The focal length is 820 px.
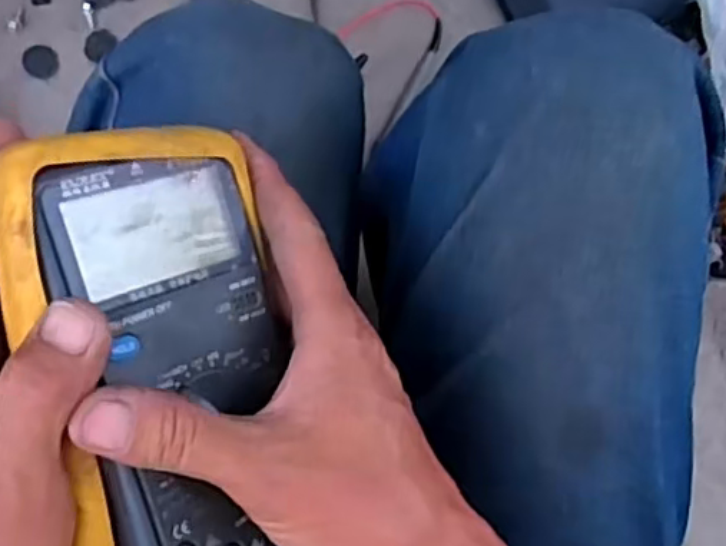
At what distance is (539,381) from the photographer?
1.049 ft

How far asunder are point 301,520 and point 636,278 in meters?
0.154

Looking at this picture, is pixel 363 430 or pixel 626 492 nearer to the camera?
pixel 363 430

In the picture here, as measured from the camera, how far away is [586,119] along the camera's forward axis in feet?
0.994

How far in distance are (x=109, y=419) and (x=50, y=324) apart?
0.034 m

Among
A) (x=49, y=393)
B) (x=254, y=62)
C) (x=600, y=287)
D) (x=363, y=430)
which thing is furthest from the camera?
(x=254, y=62)

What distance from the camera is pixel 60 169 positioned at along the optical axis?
10.35 inches

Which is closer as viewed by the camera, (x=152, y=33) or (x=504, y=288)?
(x=504, y=288)

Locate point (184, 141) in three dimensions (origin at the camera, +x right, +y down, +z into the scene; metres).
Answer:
(-0.062, -0.046, 0.289)

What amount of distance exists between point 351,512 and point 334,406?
0.116 ft

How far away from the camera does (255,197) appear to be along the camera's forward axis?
1.017 feet

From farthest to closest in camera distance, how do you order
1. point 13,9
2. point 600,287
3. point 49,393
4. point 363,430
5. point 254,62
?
point 13,9, point 254,62, point 600,287, point 363,430, point 49,393

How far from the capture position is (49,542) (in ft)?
0.845

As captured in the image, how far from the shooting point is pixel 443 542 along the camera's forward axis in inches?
10.81

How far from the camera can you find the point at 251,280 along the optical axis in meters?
0.306

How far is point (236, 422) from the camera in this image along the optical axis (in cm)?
26.6

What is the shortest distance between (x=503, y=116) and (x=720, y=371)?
57.6cm

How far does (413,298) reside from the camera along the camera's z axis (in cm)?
34.9

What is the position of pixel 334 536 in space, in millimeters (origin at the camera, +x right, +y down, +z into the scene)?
(-9, 86, 263)

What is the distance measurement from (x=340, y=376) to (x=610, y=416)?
4.50 inches

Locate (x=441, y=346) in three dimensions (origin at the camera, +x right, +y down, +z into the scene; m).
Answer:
(0.033, 0.031, 0.339)

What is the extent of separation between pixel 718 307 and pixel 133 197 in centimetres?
66.1

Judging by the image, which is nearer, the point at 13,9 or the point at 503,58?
the point at 503,58
